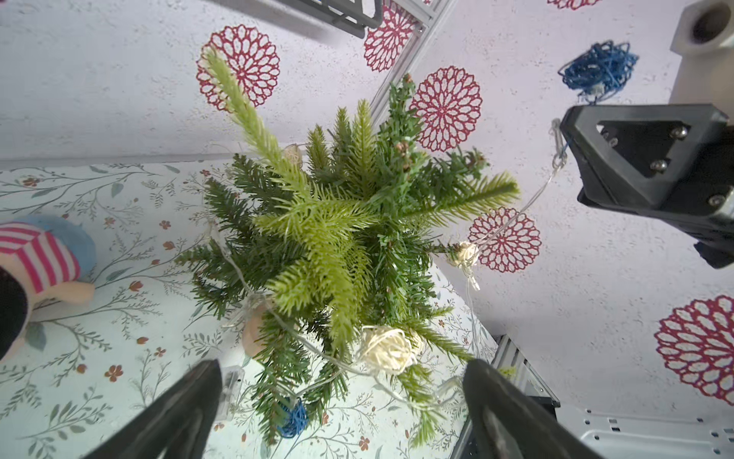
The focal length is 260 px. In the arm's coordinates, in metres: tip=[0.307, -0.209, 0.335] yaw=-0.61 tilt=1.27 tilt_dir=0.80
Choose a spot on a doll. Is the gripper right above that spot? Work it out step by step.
Doll: at (47, 249)
Going straight down, the gripper lands at: (219, 453)
Error right in the picture ≈ -0.241 m
Error up in the picture ≈ 0.149 m
Picture right, in the arm's axes = (cos(yaw), sin(yaw)) = (cos(-0.61), sin(-0.61)) = (0.820, -0.573)
Picture up, in the arm's axes = (-sin(yaw), cos(yaw)) = (0.573, 0.820)
Move = error right * picture right + error up * picture up = -0.241 * (0.820, -0.573) + 0.149 * (0.573, 0.820) = (-0.112, 0.260) m
Goal = tip + move = (0.307, -0.209) + (-0.112, 0.260) = (0.195, 0.051) m
Length of the move = sqrt((-0.112)^2 + 0.260^2) = 0.283 m
Lined up (within 0.02 m)? 0.283 >= 0.02, so no
